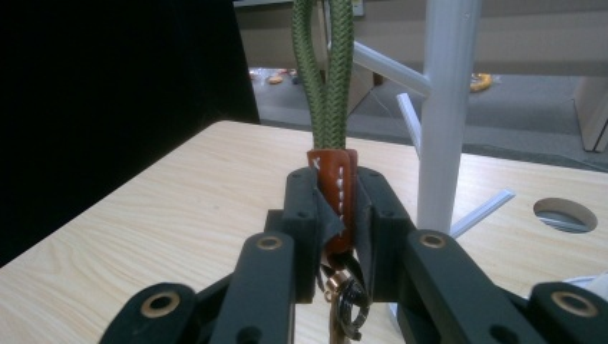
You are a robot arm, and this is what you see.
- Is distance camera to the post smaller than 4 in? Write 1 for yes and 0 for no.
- 0
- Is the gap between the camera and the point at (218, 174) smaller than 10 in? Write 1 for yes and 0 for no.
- 0
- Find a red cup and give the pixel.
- I don't see any red cup in this image.
